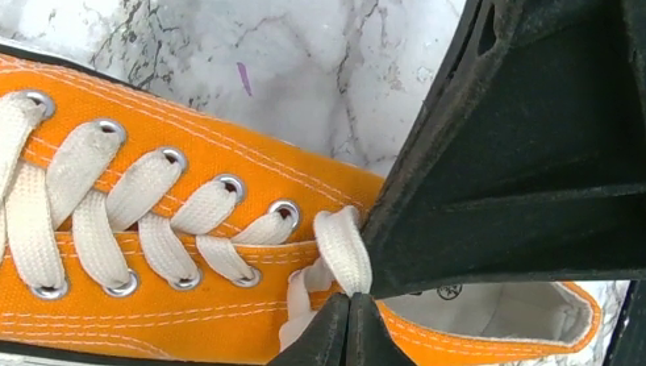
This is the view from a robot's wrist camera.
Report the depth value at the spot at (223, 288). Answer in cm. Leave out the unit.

16.8

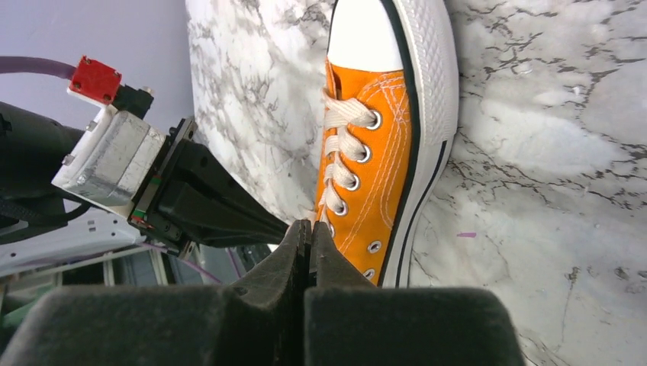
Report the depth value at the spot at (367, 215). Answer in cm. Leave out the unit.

17.2

